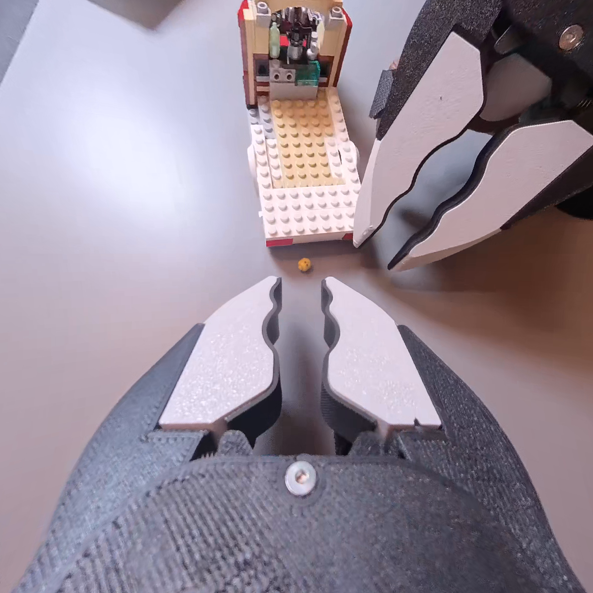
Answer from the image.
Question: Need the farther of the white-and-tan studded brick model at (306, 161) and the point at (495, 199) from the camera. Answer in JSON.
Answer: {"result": "white-and-tan studded brick model at (306, 161)"}

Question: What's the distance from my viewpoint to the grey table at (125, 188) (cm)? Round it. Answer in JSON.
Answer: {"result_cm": 17}

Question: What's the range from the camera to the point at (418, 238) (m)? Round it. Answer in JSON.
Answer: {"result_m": 0.14}

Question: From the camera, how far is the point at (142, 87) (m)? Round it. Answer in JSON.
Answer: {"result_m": 0.20}

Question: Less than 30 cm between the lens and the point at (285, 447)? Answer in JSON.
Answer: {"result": true}

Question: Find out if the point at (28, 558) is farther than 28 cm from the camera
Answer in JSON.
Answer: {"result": false}

